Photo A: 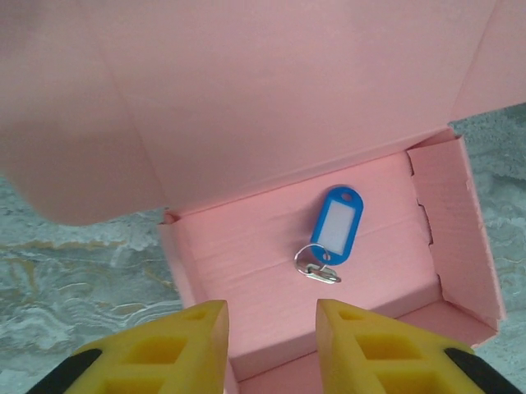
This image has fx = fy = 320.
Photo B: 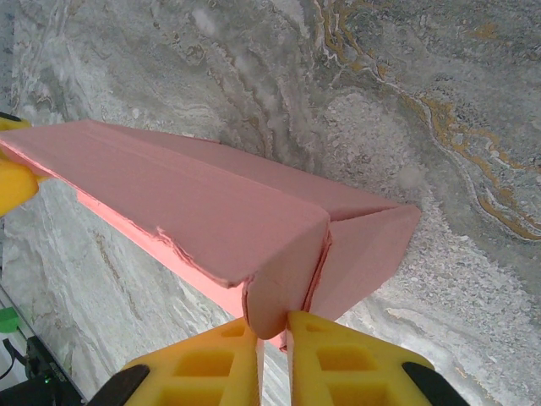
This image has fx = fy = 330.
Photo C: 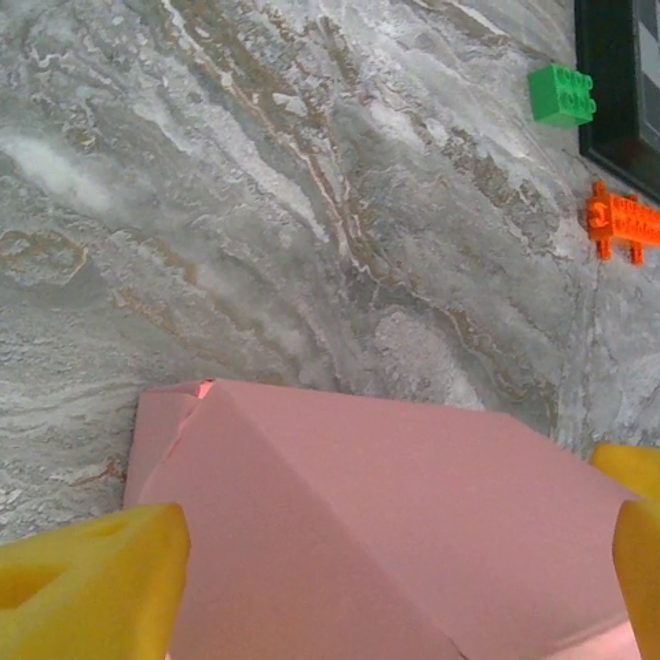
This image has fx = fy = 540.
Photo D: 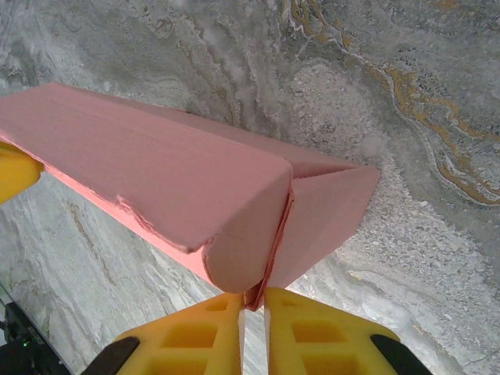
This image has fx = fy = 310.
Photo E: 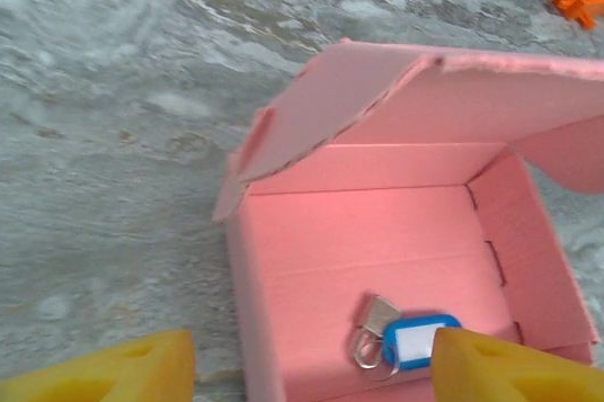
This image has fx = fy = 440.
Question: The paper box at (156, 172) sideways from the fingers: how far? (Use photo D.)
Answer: 27 millimetres to the left, roughly.

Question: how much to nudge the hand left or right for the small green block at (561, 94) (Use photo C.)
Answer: It comes to 105 millimetres to the right.

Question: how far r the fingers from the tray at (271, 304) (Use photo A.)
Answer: I estimate 97 millimetres.

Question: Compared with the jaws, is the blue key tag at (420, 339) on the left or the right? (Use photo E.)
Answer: Right for the blue key tag at (420, 339).

